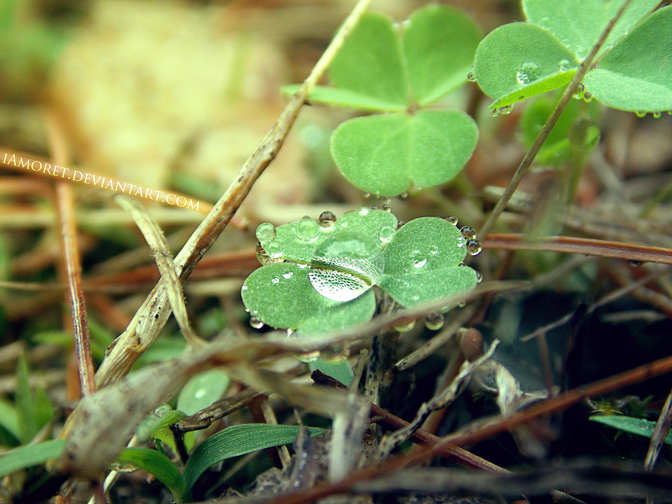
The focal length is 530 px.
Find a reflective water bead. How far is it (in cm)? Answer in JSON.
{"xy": [346, 266], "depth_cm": 3.4}
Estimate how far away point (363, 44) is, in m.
0.050
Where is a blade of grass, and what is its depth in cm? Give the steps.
Location: (161, 263)
Edges: (125, 195), (197, 345)
Size in pixels = √((197 − 125)² + (345 − 195)²) = 166 px
True size ≈ 1.1 cm
Depth = focal length × true size ÷ size in pixels = 530 × 1.1 ÷ 166 = 3.5 cm
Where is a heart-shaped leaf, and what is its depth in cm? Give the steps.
Location: (404, 149)
Edges: (334, 158), (476, 140)
Size in pixels = √((476 − 334)² + (158 − 140)²) = 143 px
True size ≈ 1.1 cm
Depth = focal length × true size ÷ size in pixels = 530 × 1.1 ÷ 143 = 4.1 cm
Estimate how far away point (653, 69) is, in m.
0.037
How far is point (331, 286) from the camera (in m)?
0.034
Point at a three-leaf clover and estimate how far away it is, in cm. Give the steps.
Location: (352, 267)
Edges: (243, 285), (479, 247)
Size in pixels = √((479 − 243)² + (285 − 247)²) = 239 px
True size ≈ 1.5 cm
Depth = focal length × true size ÷ size in pixels = 530 × 1.5 ÷ 239 = 3.3 cm
